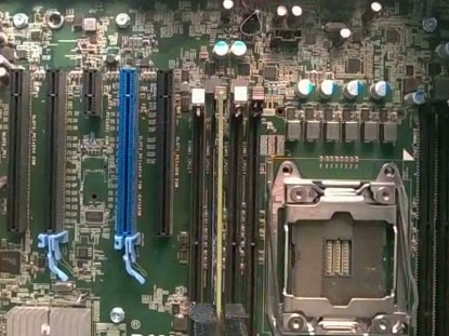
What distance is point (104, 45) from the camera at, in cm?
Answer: Roughly 23.4 cm.
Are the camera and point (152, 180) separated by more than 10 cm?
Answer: Yes.
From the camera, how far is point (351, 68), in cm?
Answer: Roughly 23.8 cm.
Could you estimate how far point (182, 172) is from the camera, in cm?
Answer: Roughly 23.7 cm.
